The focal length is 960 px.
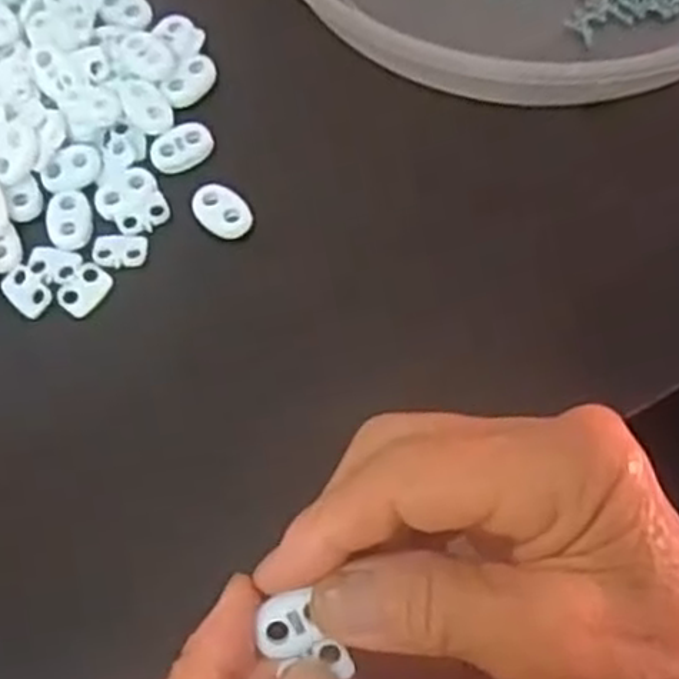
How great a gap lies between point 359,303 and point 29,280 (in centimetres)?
11.2

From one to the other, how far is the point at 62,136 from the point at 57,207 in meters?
0.025

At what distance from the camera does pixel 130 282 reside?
330mm

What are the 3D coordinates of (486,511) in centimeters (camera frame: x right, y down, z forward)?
(3.2, 3.7, 20.6)

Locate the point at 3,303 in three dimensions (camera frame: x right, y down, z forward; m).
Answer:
(-0.114, -0.012, 0.327)

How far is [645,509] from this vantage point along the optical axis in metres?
0.199

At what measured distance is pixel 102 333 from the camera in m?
0.325

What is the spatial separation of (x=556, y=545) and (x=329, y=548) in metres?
0.051

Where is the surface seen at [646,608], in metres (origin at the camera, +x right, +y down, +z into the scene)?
(0.063, 0.055, 0.195)

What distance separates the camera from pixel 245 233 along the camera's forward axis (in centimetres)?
33.4

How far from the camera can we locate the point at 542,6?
36.8cm

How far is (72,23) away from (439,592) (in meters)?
0.258

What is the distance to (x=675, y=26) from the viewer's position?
362mm

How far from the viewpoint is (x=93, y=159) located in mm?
343

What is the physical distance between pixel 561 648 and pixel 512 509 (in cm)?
3.0

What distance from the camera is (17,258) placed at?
33.1 centimetres

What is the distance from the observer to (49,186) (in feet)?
1.119
